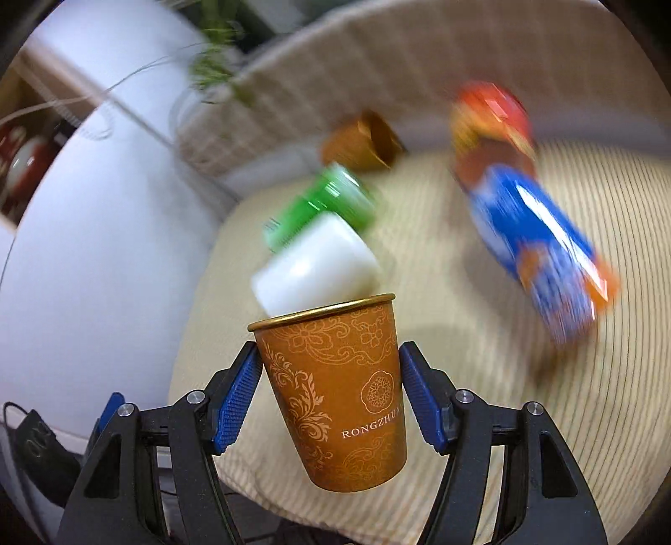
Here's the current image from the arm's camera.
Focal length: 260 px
depth to the surface at [475, 234]:
19.9 centimeters
distance from camera to the surface at [423, 382]:
8.4 centimeters
depth order the surface at [359, 64] vs the surface at [501, 129] - farther:
the surface at [359, 64]
camera depth of the surface at [523, 393]:
12.8 centimeters
lens-to-surface at [413, 449] distance:
15.3 centimeters
